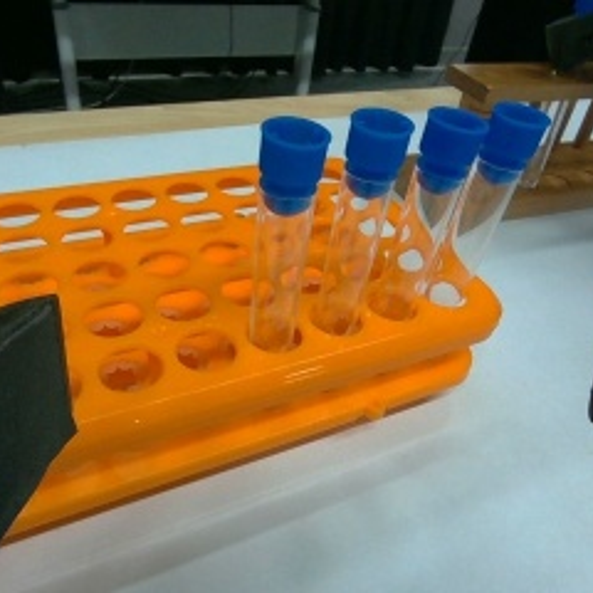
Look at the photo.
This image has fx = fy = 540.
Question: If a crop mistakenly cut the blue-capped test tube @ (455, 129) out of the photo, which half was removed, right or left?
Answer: Right

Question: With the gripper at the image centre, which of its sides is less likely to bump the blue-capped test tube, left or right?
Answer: Left

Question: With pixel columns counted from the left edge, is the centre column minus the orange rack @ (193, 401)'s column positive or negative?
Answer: Positive

